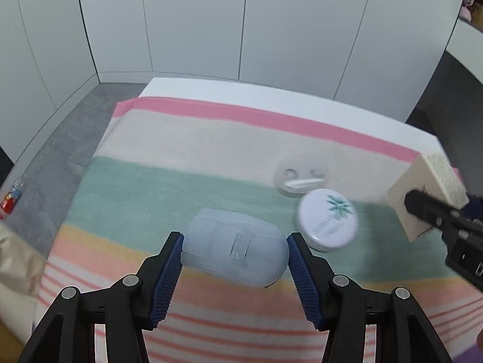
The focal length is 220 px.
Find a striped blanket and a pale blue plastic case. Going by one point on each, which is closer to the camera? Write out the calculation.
Striped blanket: pixel (199, 153), depth ≈ 22.2 cm
Pale blue plastic case: pixel (236, 251), depth ≈ 10.8 cm
Depths: 10.8 < 22.2
Answer: pale blue plastic case
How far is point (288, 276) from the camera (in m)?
0.159
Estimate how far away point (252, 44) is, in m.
0.819
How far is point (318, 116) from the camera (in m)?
0.273
